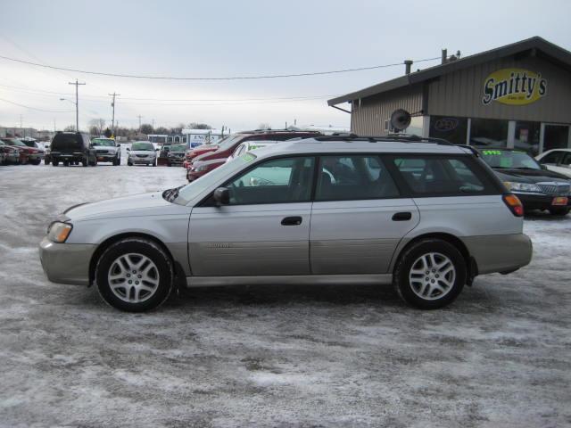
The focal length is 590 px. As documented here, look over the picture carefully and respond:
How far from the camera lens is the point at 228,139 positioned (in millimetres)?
20312

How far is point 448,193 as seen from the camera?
18.7 feet

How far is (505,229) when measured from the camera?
5.68 meters

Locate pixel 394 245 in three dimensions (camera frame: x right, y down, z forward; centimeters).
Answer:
(102, 29, 550)

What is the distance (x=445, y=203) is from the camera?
221 inches

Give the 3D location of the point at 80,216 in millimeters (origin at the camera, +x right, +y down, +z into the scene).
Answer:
(-1892, 21, 5465)

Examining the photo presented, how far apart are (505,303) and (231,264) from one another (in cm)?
284

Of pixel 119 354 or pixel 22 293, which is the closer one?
pixel 119 354

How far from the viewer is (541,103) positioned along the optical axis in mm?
21172

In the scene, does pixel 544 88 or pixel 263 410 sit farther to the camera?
pixel 544 88

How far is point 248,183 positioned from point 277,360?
184cm

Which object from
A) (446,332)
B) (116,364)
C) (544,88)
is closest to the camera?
(116,364)

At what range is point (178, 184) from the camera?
1806 centimetres

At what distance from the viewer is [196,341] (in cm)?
465

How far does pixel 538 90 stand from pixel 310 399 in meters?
20.3

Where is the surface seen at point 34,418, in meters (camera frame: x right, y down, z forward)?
(-1.41, 1.15, 3.32)

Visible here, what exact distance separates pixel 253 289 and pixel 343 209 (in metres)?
1.49

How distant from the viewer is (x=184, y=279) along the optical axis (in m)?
5.34

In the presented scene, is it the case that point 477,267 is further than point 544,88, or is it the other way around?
point 544,88

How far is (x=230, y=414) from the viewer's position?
3430mm

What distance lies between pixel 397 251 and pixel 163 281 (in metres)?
2.16

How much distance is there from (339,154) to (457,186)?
1.19 metres

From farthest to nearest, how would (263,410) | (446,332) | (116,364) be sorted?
(446,332)
(116,364)
(263,410)
